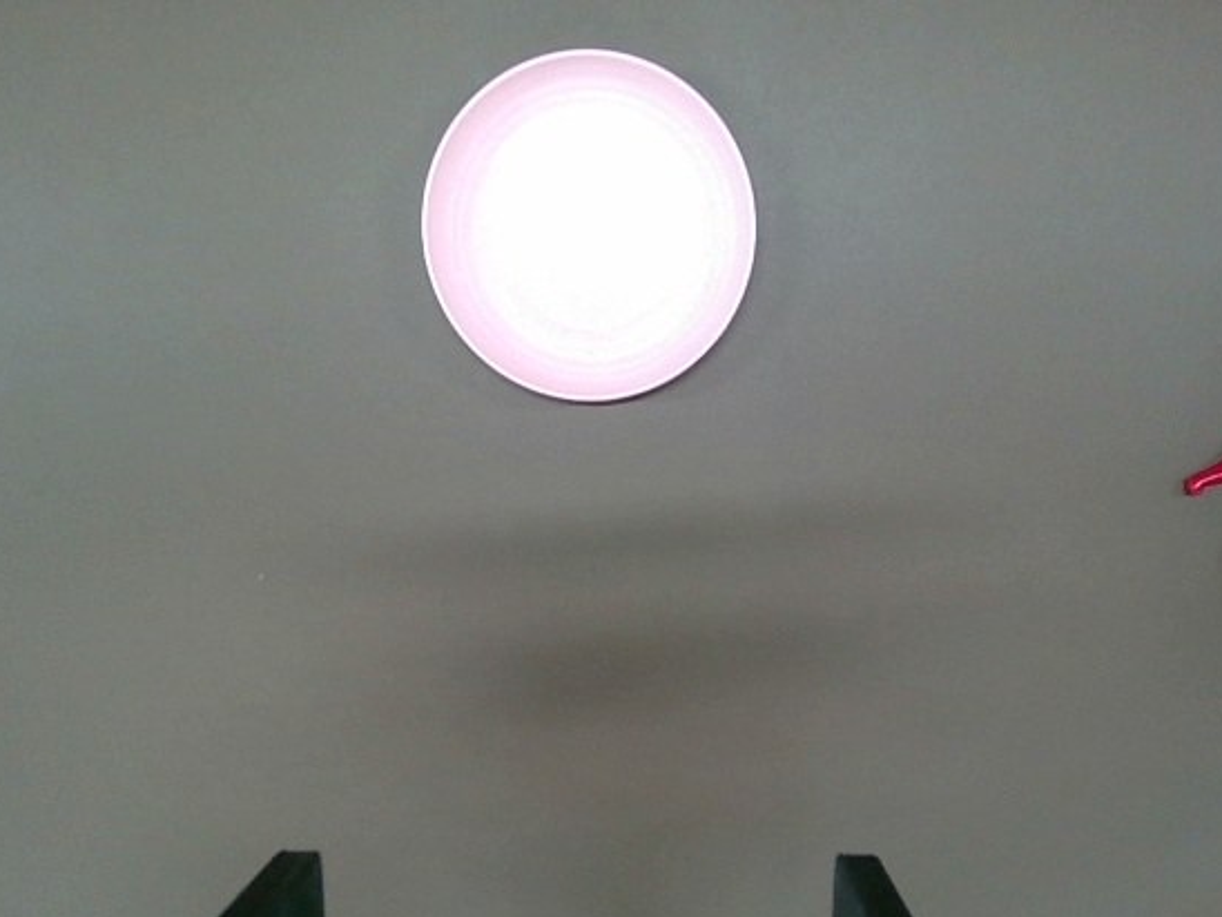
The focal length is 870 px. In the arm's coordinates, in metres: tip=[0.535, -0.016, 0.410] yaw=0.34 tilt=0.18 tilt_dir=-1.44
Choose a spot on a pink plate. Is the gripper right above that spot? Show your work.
Pink plate: pixel (587, 213)
Where the gripper would land: (642, 476)
Offset right in the image ≈ -0.031 m
Offset up in the image ≈ 0.162 m
Image right, in the arm's axes = (cos(yaw), sin(yaw)) = (cos(0.34), sin(0.34)) = (0.943, 0.333)
Image up, in the arm's axes = (-sin(yaw), cos(yaw)) = (-0.333, 0.943)
Move = offset right × image right + offset up × image up = -0.031 × (0.943, 0.333) + 0.162 × (-0.333, 0.943) = (-0.083, 0.142) m
Goal = tip + move = (0.535, -0.016) + (-0.083, 0.142) = (0.452, 0.126) m
Distance to move = √((-0.083)² + 0.142²) = 0.164 m
Lined up (within 0.02 m)? 0.164 ≥ 0.02, so no
